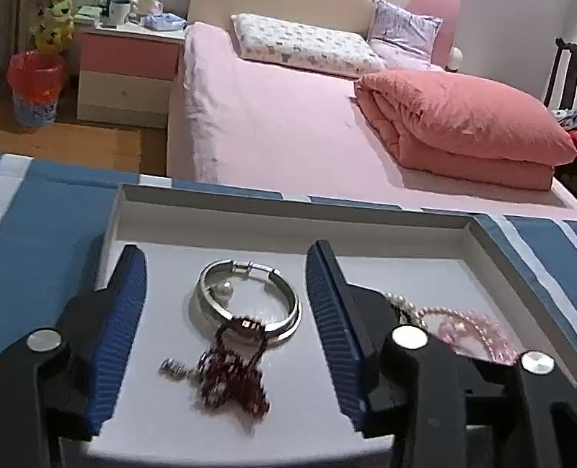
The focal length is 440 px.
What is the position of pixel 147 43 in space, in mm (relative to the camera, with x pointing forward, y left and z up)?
(1688, 590, 797)

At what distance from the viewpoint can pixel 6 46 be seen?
1693 mm

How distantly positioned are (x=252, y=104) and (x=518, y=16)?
7.071 feet

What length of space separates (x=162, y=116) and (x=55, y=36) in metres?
0.631

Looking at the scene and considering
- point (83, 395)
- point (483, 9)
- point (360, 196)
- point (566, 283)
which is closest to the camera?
point (83, 395)

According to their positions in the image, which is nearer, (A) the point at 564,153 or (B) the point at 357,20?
(A) the point at 564,153

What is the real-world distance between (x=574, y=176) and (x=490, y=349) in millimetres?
2373

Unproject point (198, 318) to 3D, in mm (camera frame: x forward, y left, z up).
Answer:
(276, 55, -55)

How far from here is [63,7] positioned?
63.30 inches

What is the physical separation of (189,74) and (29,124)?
31.17 inches

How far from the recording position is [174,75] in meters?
1.810

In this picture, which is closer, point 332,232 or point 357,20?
point 332,232

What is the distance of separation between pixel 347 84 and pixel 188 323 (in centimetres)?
166.8

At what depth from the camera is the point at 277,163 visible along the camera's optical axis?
3.676ft

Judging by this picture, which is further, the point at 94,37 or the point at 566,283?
the point at 94,37

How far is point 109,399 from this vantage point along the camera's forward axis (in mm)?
75

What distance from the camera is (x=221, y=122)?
120.7 cm

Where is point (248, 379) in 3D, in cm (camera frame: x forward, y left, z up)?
(24.0, 2.0, -8.2)

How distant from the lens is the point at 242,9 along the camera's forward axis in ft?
6.341

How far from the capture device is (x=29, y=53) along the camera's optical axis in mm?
1632

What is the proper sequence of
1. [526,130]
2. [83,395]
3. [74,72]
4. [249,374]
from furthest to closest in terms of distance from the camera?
[74,72]
[526,130]
[249,374]
[83,395]

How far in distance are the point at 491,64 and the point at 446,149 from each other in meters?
1.770

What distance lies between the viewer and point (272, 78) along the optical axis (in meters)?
1.579
